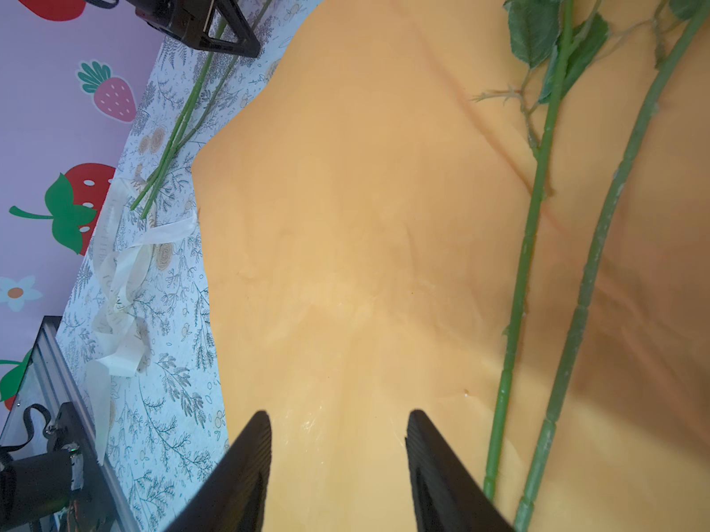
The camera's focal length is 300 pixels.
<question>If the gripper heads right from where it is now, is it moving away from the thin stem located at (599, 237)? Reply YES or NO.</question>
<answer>NO</answer>
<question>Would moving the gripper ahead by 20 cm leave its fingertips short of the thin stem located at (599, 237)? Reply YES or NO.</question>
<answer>NO</answer>
